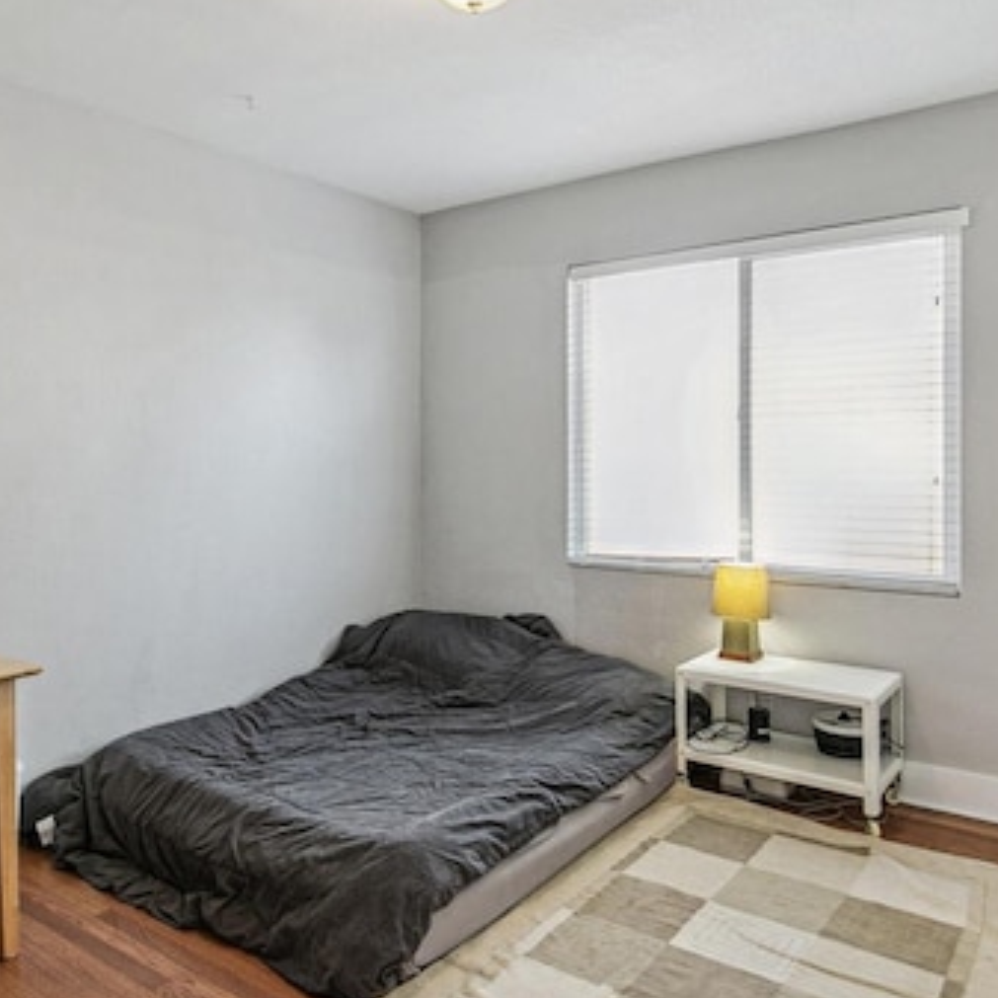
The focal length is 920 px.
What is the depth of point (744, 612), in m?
3.525
